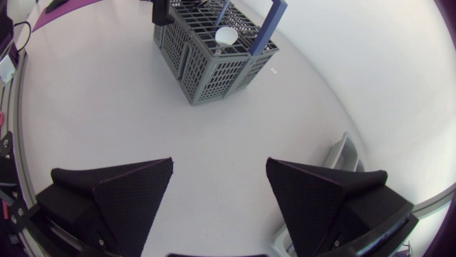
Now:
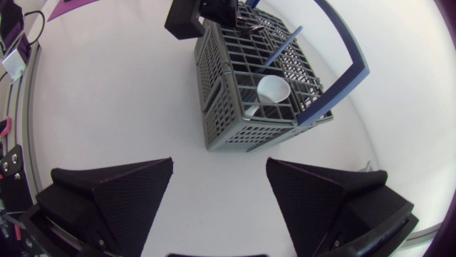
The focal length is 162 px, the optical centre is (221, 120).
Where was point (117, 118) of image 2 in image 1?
[87, 101]
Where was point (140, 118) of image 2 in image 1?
[106, 99]
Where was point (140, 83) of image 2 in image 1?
[106, 72]
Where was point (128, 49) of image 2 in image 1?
[99, 47]
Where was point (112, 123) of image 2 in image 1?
[84, 106]
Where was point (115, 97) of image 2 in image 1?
[87, 85]
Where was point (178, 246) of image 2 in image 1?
hidden
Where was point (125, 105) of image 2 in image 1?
[94, 90]
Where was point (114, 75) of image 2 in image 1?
[86, 68]
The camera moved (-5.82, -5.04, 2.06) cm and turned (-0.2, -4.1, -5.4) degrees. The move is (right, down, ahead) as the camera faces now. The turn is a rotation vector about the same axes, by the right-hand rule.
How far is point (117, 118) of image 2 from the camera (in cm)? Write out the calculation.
Match in image 1: (87, 101)
Lens distortion: too large to triangulate
Depth: about 20.4 cm
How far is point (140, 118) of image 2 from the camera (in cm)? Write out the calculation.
Match in image 1: (106, 99)
Lens distortion: too large to triangulate
Depth: about 21.7 cm
